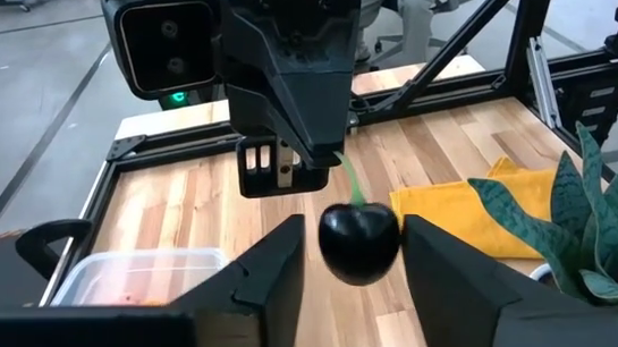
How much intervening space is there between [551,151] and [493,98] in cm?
16.1

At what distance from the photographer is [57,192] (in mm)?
2038

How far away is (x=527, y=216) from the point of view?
257 mm

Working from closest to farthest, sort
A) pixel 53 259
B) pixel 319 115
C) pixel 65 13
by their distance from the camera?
pixel 319 115, pixel 53 259, pixel 65 13

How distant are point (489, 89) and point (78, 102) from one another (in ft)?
9.74

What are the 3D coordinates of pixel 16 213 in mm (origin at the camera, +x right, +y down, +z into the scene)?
(-1511, 208, 1957)

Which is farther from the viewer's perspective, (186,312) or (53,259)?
(53,259)

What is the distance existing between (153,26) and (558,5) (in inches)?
136.19

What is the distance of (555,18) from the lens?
253.1 centimetres

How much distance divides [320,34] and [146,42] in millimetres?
76

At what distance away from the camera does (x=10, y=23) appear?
447.2 centimetres

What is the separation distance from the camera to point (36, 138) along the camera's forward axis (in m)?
2.48

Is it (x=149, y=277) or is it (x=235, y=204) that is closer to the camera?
(x=149, y=277)

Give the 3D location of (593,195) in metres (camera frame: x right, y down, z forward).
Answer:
(0.179, 0.014, 0.221)

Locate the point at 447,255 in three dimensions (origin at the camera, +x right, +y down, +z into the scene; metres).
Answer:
(0.029, 0.017, 0.076)

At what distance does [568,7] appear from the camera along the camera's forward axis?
2.64 meters

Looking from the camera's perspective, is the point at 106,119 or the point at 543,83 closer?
the point at 543,83

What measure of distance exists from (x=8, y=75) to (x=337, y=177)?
397.3cm

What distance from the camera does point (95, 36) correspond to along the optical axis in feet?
12.43

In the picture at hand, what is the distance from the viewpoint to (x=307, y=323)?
40.5 centimetres

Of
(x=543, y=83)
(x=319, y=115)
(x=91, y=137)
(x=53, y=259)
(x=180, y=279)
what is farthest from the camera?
(x=91, y=137)

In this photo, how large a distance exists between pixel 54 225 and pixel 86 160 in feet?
6.43

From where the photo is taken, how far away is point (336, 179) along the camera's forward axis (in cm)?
56.7
